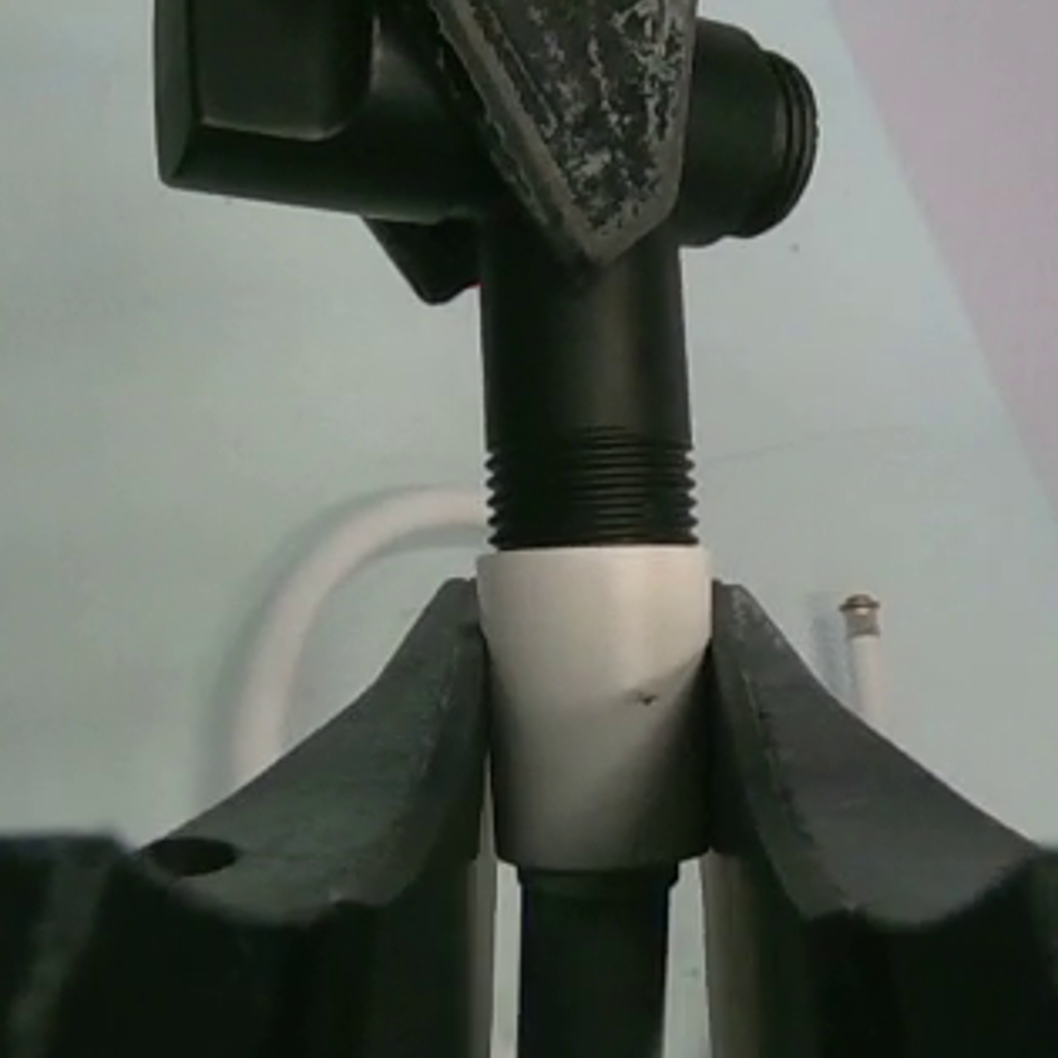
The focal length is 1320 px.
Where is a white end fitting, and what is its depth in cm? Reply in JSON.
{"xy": [592, 633], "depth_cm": 12.0}
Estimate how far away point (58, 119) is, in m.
0.413
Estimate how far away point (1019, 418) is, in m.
0.782
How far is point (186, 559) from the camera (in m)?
0.379
